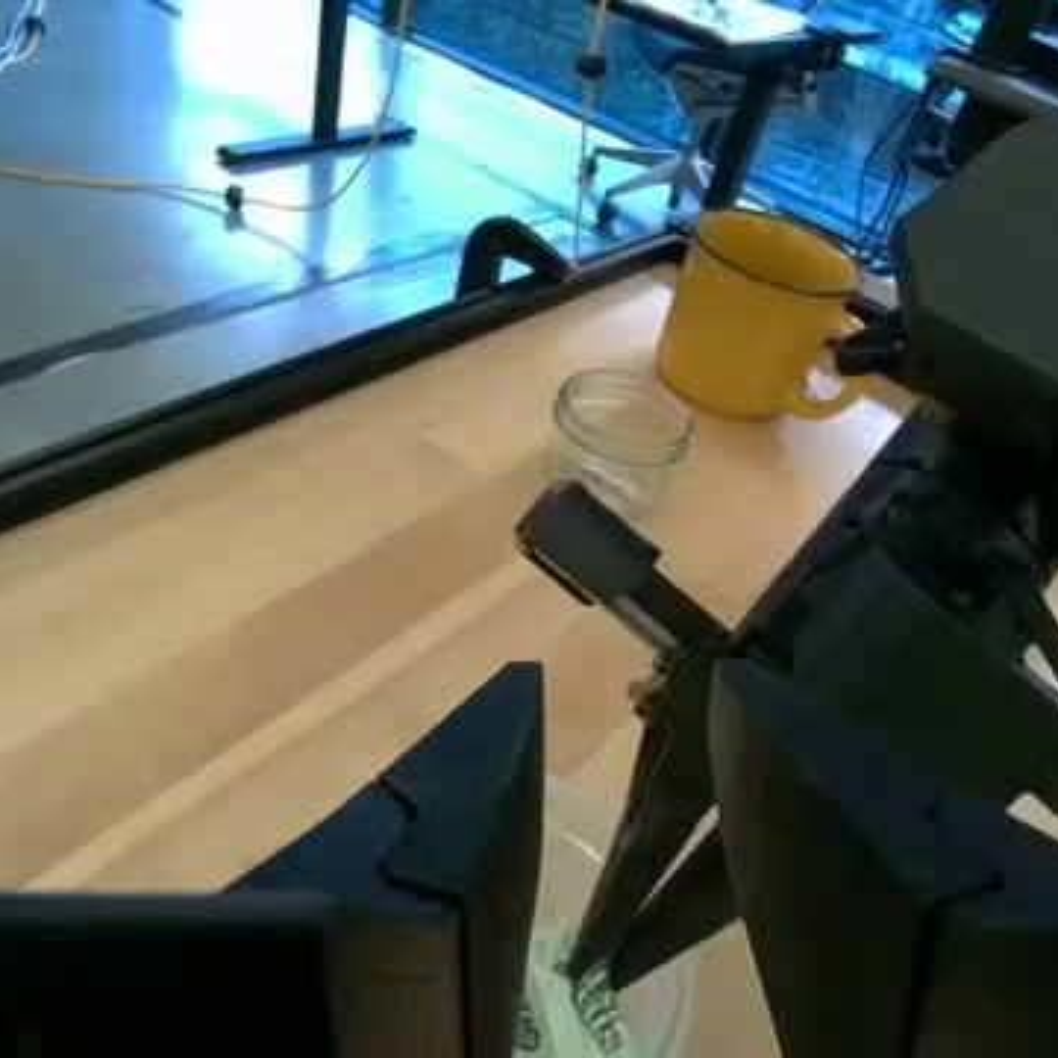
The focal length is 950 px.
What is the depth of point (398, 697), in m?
0.379
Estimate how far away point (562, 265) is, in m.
0.658
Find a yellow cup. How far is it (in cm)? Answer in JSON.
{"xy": [768, 277], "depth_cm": 58.8}
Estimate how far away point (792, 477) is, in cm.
56.7
